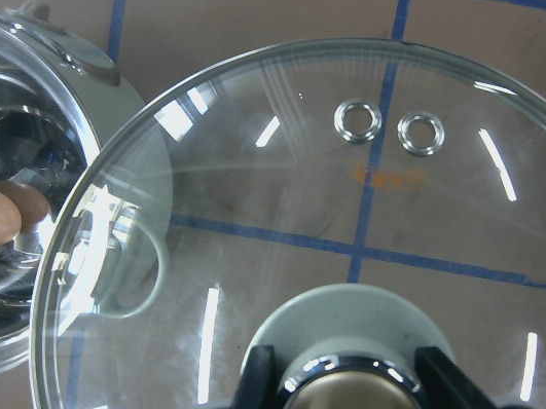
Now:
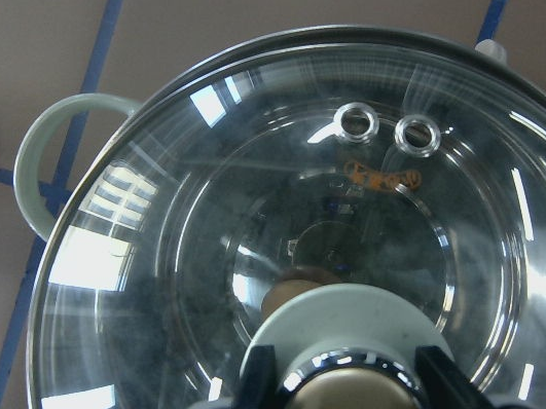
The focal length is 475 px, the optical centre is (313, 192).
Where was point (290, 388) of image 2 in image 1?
moved
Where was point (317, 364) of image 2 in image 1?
moved
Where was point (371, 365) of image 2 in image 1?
moved
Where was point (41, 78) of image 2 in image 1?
out of view
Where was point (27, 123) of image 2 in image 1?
out of view
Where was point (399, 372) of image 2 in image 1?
moved
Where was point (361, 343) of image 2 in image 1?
moved
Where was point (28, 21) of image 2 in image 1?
out of view
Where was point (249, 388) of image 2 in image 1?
on the gripper
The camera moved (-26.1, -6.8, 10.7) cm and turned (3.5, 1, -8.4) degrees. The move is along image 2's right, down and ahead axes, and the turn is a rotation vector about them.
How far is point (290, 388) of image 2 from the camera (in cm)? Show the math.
Match in image 1: it moved, so can't triangulate
Depth by eye ≈ 12.8 cm
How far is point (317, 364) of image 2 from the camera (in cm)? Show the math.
Match in image 1: it moved, so can't triangulate
Depth by eye ≈ 13.1 cm
